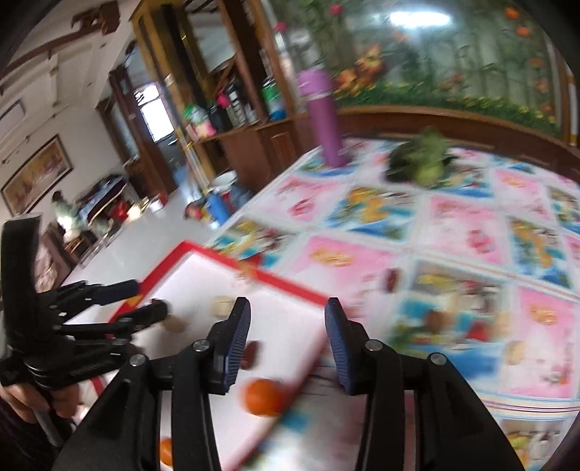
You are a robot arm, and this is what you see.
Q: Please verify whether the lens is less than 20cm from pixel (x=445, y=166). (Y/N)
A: N
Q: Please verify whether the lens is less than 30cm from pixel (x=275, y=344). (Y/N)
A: Y
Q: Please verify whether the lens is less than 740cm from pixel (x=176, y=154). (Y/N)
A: Y
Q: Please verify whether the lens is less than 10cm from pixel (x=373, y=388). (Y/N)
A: Y
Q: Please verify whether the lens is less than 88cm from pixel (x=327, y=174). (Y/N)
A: Y
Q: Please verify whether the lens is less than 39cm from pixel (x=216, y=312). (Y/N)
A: Y
